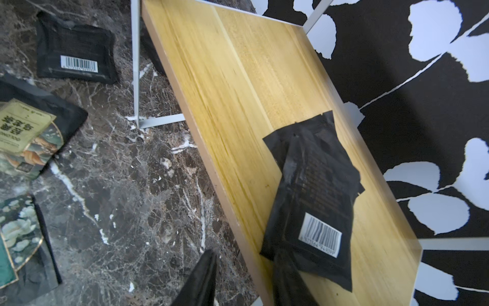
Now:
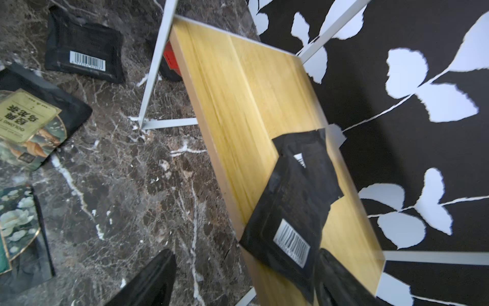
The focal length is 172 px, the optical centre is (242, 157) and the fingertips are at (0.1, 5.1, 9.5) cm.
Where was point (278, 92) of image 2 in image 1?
[278, 68]
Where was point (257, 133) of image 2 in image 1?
[256, 121]
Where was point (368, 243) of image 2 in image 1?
[399, 231]
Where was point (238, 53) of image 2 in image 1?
[226, 25]
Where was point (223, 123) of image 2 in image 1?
[209, 105]
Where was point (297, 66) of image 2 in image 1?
[299, 37]
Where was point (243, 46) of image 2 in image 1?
[231, 17]
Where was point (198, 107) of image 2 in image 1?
[177, 89]
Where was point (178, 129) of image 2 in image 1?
[179, 125]
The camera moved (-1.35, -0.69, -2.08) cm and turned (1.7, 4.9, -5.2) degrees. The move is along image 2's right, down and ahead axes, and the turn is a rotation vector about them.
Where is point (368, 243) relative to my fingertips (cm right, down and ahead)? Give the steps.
Same point in image 1: (399, 231)
Lens distortion: small
Without the rotation = (399, 231) rotated by (-1.7, -4.9, 5.2) degrees = (369, 244)
Shift in x = 369 - 368 = 1 px, too small to triangulate
Depth by eye ≈ 21.0 cm
Right of the camera ≈ 15.5 cm
Down from the camera ≈ 9.8 cm
Offset = (right, down, depth) - fingertips = (15.5, 9.8, 21.0) - (0.1, 5.1, 9.5) = (15.4, 4.7, 11.5) cm
Would the fingertips close on that exact spot? no
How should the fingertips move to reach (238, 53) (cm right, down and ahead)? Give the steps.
Same point in image 1: (226, 25)
Lens distortion: small
Without the rotation = (226, 25) rotated by (-1.7, -4.9, 5.2) degrees = (223, 30)
Shift in y = 30 - 53 = -23 px
Pixels from centre = 30 - 157 = -127 px
Depth = (focal length × move down - pixels from centre × move ahead) / shift = (172 × (-0.69) - (-127) × (-2.08)) / (-23) = (-118.68 - 264.16) / (-23) = -382.84 / (-23) = 16.6 cm
Right of the camera ≈ -0.3 cm
Down from the camera ≈ -9.3 cm
Offset = (right, down, depth) - fingertips = (-0.3, -9.3, 16.6) - (0.1, 5.1, 9.5) = (-0.4, -14.4, 7.1) cm
Would the fingertips close on that exact spot? no
